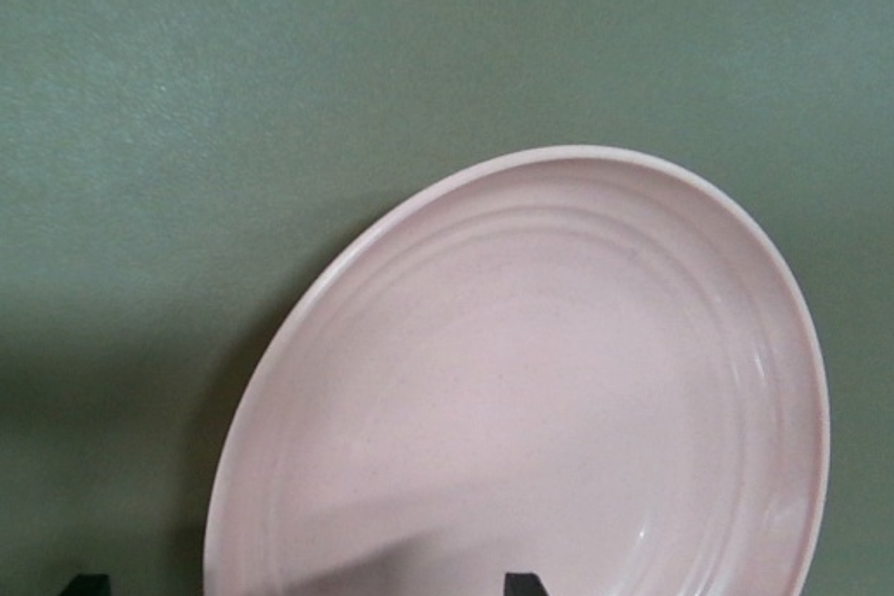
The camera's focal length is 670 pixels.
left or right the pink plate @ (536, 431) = right
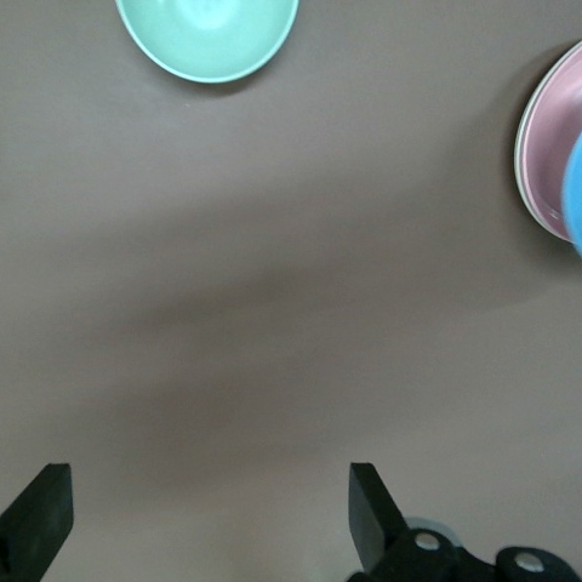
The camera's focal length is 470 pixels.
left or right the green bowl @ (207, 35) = left
